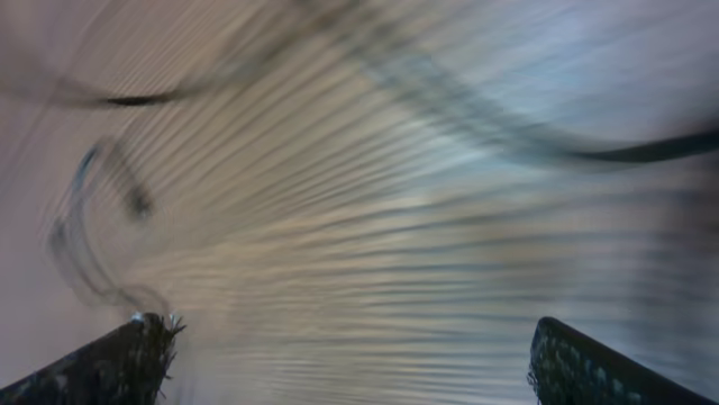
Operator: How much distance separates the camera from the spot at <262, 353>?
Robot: ~25.9 centimeters
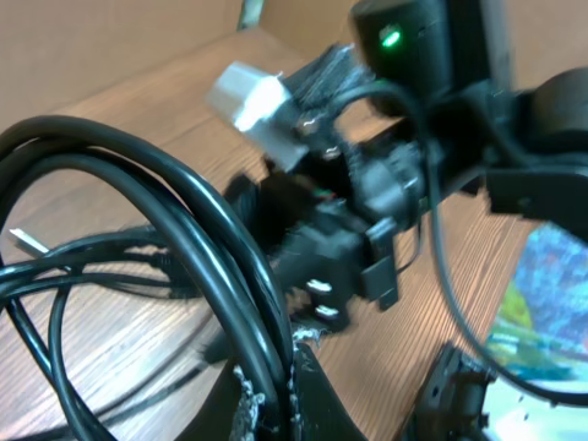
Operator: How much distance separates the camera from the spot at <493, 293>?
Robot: ~73.4 centimeters
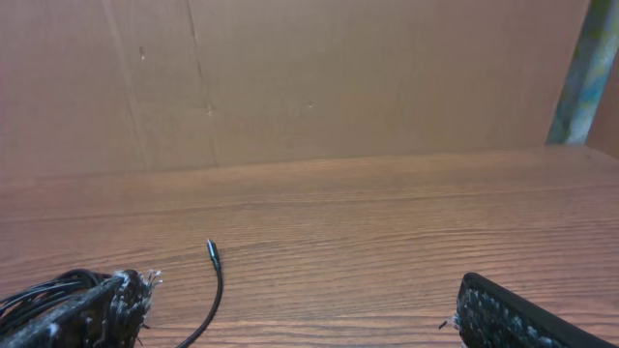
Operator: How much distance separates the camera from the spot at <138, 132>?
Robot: ~61.4 centimeters
